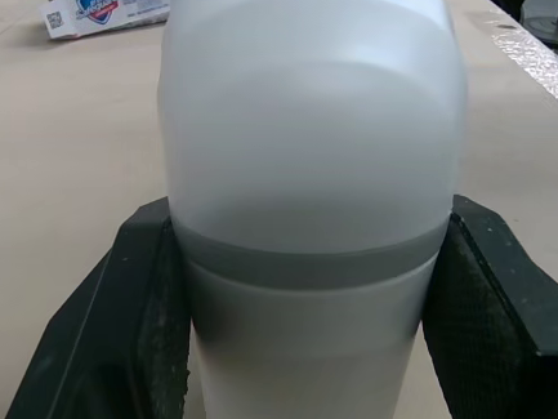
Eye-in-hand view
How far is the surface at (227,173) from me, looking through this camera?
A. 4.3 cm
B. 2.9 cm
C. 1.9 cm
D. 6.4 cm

D

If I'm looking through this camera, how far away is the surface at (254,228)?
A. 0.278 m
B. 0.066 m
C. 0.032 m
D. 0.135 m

B

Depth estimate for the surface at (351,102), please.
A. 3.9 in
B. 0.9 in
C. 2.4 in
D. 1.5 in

C

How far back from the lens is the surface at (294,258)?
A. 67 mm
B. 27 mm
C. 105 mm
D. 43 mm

A

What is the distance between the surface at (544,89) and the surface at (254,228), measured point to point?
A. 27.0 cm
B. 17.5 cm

A

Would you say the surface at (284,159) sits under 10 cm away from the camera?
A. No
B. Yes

B

